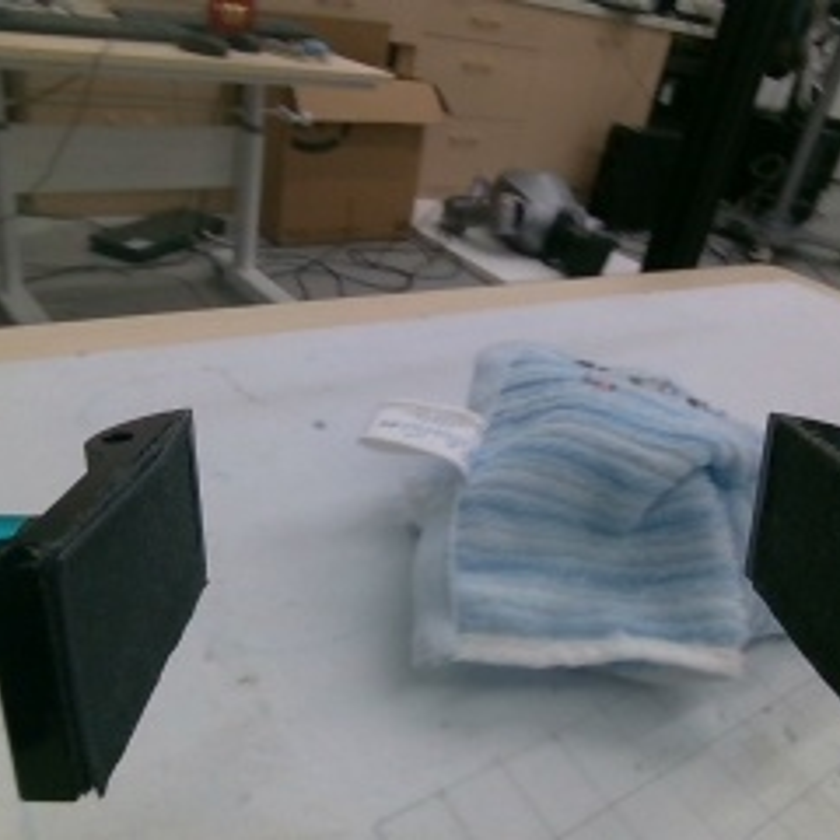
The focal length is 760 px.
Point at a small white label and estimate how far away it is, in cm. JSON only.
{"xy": [421, 428], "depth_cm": 24.0}
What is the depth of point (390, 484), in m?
0.311
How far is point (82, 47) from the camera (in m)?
1.267
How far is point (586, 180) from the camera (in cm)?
317.8
